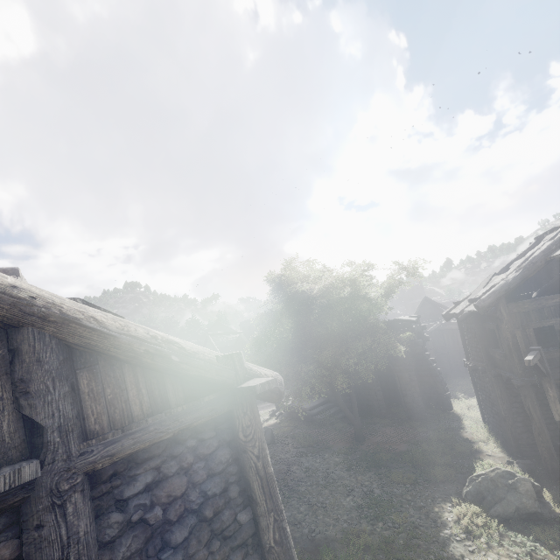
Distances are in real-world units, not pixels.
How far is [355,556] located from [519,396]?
10.3 metres

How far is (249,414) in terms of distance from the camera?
4352 mm

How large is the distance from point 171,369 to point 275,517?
2661 mm

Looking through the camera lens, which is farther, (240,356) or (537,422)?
(537,422)

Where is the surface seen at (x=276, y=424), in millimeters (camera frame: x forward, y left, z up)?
(21438, 234, -11087)

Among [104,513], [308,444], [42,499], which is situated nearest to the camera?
[42,499]

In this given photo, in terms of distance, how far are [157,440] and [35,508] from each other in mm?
1152

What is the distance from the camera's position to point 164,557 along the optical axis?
9.97ft

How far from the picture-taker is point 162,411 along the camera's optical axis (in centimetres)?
365

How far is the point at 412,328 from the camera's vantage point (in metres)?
18.6

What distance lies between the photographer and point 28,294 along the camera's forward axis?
2912 millimetres

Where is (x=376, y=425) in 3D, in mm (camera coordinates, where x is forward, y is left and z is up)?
(18703, -6458, -9731)

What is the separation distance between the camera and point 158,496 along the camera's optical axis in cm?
330

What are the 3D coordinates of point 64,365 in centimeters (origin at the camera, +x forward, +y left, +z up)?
(300, 231, -91)

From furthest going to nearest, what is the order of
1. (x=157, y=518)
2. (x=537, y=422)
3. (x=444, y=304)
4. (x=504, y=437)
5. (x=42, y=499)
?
(x=444, y=304), (x=504, y=437), (x=537, y=422), (x=157, y=518), (x=42, y=499)

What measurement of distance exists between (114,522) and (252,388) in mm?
1989

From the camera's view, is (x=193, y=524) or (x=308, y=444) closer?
(x=193, y=524)

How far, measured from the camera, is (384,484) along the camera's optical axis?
38.4 feet

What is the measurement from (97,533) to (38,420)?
1314mm

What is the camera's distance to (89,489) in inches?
113

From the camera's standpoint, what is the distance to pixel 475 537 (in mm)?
8344

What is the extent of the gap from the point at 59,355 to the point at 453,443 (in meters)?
18.0

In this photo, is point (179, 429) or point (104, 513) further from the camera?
point (179, 429)
